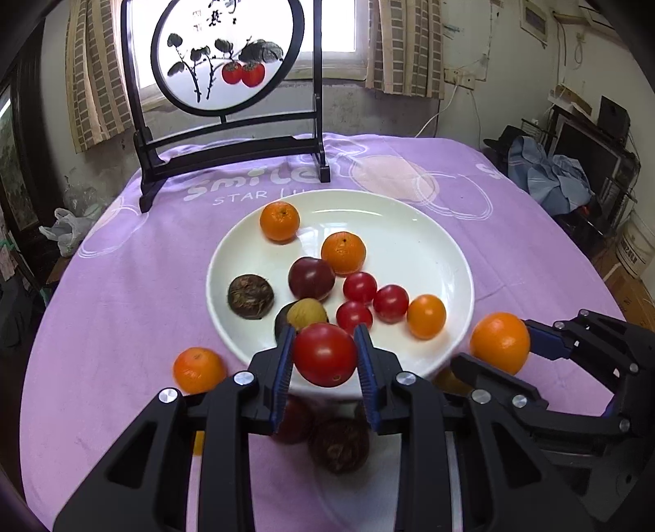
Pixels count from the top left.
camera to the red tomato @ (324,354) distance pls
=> 10.1cm.
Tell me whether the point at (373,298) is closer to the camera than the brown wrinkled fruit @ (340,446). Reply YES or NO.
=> NO.
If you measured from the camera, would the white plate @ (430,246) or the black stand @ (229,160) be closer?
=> The white plate.
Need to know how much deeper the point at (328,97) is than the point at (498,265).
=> 60.3cm.
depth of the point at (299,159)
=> 46.3cm.
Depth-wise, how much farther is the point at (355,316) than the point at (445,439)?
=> 14.3cm.
